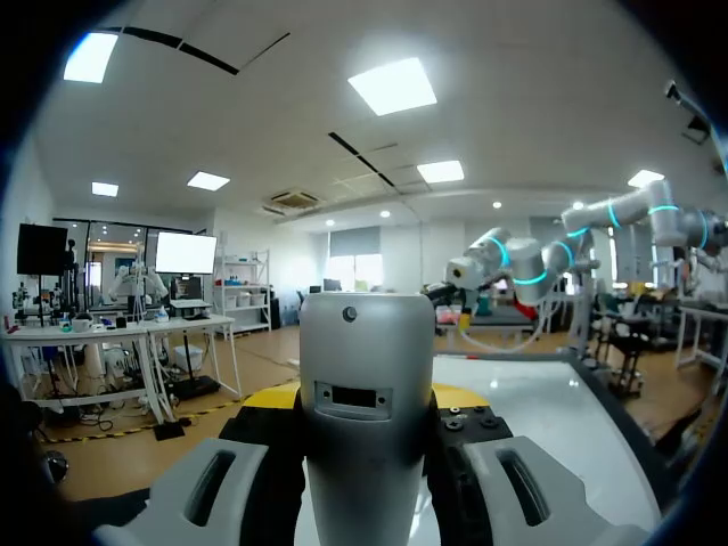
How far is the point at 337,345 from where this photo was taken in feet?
0.242

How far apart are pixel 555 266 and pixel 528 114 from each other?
2.172 metres

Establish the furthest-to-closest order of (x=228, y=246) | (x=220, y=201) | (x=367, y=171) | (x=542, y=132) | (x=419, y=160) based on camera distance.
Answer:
(x=228, y=246), (x=220, y=201), (x=367, y=171), (x=419, y=160), (x=542, y=132)

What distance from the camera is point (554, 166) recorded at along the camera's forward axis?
2.365 m

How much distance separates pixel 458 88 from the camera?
1.509 metres

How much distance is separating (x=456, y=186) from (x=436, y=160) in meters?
0.945

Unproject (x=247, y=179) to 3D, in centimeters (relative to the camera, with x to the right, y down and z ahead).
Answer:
(-179.2, -145.1, 322.1)

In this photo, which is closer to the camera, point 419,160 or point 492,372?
point 492,372

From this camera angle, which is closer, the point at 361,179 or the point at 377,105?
the point at 377,105

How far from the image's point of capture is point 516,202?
12.017ft

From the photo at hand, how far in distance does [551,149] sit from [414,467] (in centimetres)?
340.8

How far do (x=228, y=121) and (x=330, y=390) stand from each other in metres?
2.719

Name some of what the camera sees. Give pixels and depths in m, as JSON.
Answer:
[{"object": "probe", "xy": [367, 446], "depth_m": 0.067}]

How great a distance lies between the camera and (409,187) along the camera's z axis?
3832mm

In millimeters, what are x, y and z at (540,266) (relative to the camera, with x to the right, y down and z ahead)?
(462, -23, 510)

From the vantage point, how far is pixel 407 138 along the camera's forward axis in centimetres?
241.3

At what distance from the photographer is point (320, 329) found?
77 millimetres

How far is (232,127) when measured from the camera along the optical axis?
6.293 ft
